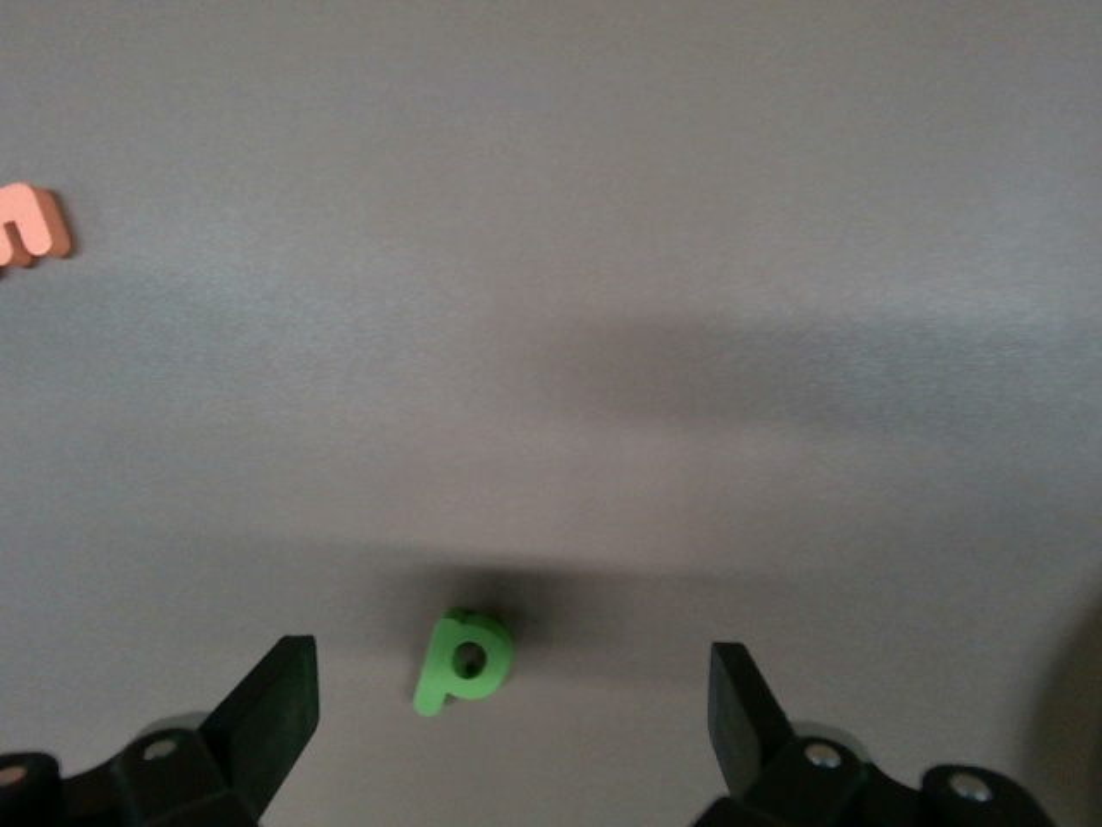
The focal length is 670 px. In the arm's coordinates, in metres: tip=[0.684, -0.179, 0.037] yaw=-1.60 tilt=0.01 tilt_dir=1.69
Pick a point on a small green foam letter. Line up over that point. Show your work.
Small green foam letter: pixel (469, 659)
Going straight down, the gripper lands at: (525, 611)
Offset right in the image ≈ -0.018 m
Offset up in the image ≈ -0.015 m
Image right, in the arm's axes = (cos(yaw), sin(yaw)) = (cos(-1.60), sin(-1.60)) = (-0.029, -1.000)
Image up, in the arm's axes = (-sin(yaw), cos(yaw)) = (1.000, -0.029)
Move = offset right × image right + offset up × image up = -0.018 × (-0.029, -1.000) + (-0.015) × (1.000, -0.029) = (-0.014, 0.018) m
Goal = tip + move = (0.684, -0.179) + (-0.014, 0.018) = (0.670, -0.161) m
Distance to move = √((-0.014)² + 0.018²) = 0.023 m
Lined up before moving (within 0.02 m)? 0.023 ≥ 0.02, so no
